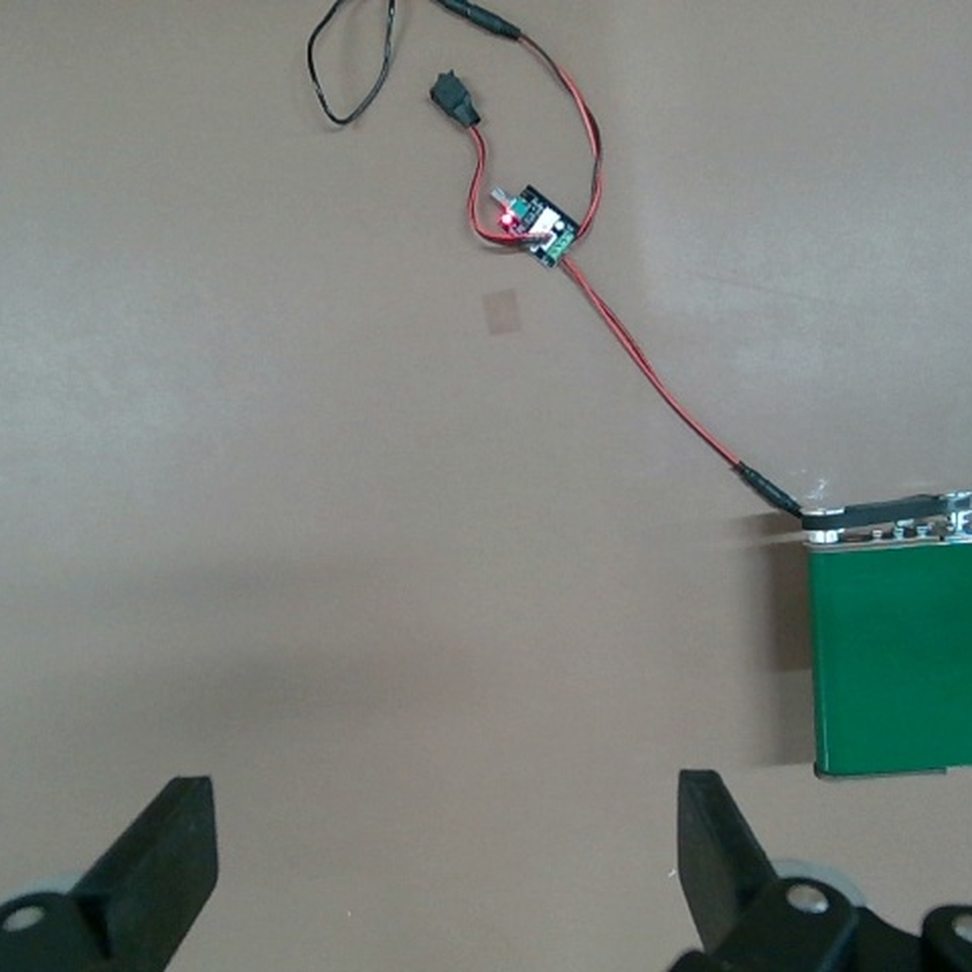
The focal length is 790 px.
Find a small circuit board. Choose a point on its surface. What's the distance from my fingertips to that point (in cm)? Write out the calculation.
Where the fingertips would meet: pixel (451, 791), depth ~ 16.4 cm
Small circuit board: pixel (531, 213), depth ~ 53.9 cm
Ahead = object depth - fingertip depth = 53.9 - 16.4 = 37.5 cm
Right of the fingertips ~ 3.2 cm
Down from the fingertips ~ -25.6 cm
Total distance = sqrt(ahead**2 + right**2 + down**2) = sqrt(37.5**2 + 3.2**2 + (-25.6)**2) = 45.5 cm
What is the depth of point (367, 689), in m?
0.584
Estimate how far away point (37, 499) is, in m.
0.577
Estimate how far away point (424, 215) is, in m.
0.550
